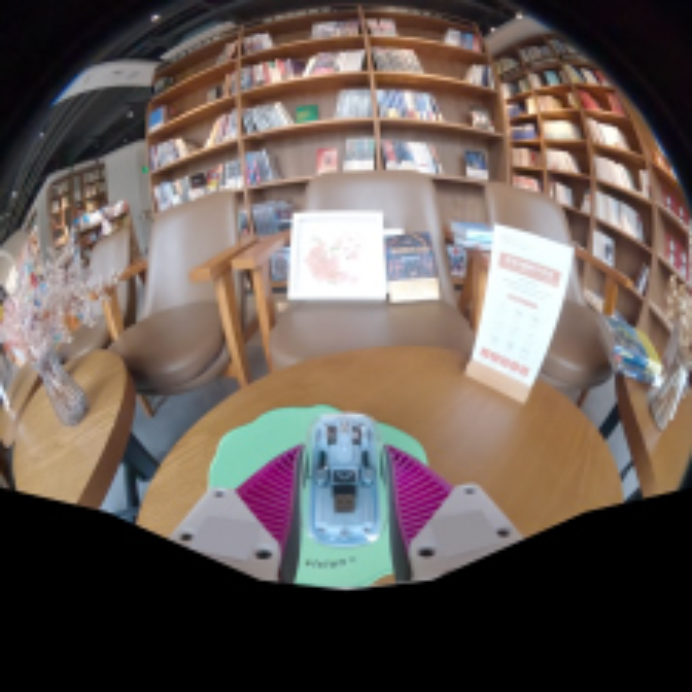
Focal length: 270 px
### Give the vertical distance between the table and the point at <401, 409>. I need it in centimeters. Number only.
0.0

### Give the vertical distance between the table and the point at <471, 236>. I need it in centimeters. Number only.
13.8

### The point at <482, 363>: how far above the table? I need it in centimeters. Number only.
2.3

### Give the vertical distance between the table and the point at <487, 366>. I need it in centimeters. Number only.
2.3

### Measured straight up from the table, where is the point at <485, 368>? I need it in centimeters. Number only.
1.9

